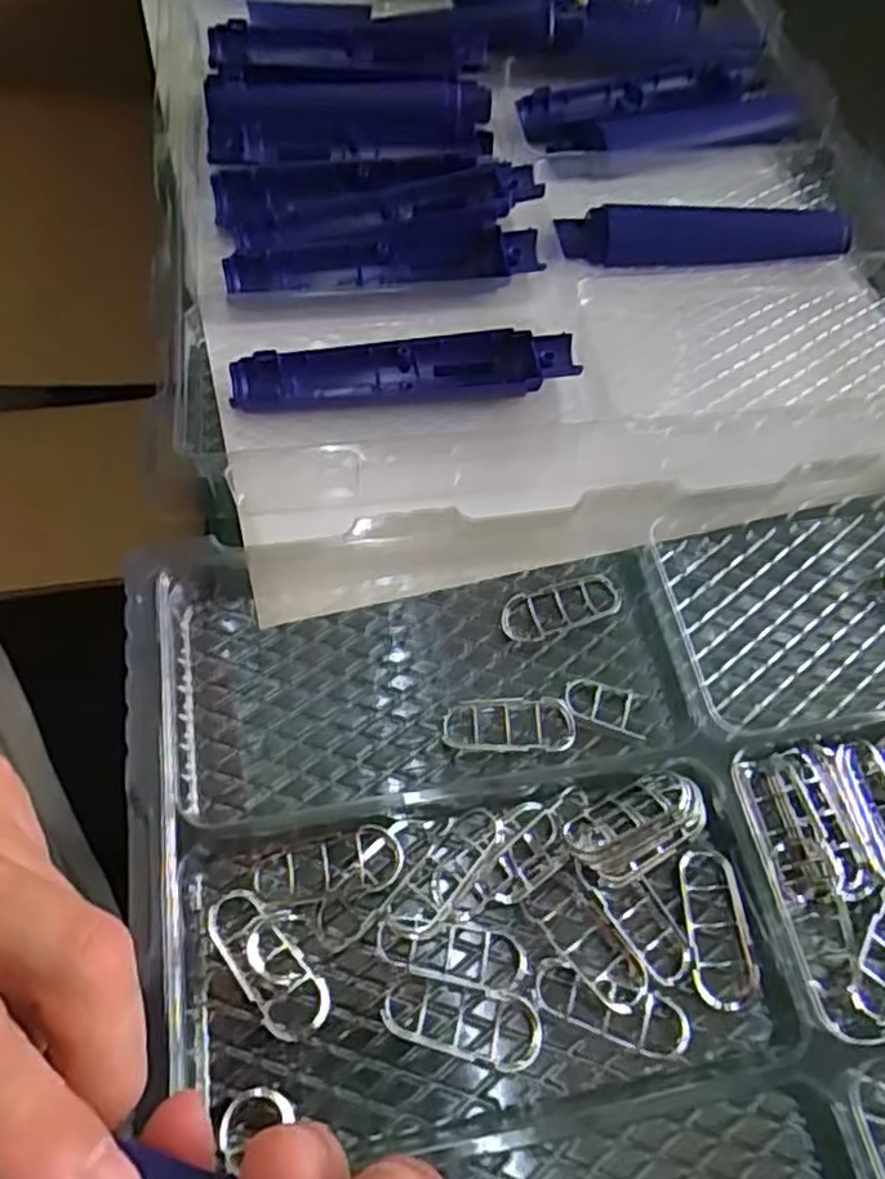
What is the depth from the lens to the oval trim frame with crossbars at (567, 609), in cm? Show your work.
Edge pixels: (499, 624), (620, 595)
Real size across the view ≈ 5.3 cm
Apparent size = √((620 - 499)² + (624 - 595)²) = 124 px
Focal length ≈ 780 px
Distance from the camera = focal length × real size / apparent size = 780 × 5.3 / 124 = 33.3 cm
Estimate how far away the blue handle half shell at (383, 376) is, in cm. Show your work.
Edge pixels: (230, 396), (579, 365)
Real size across the view ≈ 17.2 cm
Apparent size = √((579 - 230)² + (396 - 365)²) = 350 px
Distance from the camera = focal length × real size / apparent size = 780 × 17.2 / 350 = 38.3 cm
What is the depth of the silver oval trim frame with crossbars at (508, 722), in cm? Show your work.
Edge pixels: (441, 726), (576, 725)
Real size across the view ≈ 5.3 cm
Apparent size = √((576 - 441)² + (726 - 725)²) = 135 px
Distance from the camera = focal length × real size / apparent size = 780 × 5.3 / 135 = 30.6 cm
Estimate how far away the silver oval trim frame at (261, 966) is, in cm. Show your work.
Edge pixels: (228, 892), (319, 1030)
Real size across the view ≈ 5.6 cm
Apparent size = √((319 - 228)² + (1030 - 892)²) = 165 px
Distance from the camera = focal length × real size / apparent size = 780 × 5.6 / 165 = 26.5 cm
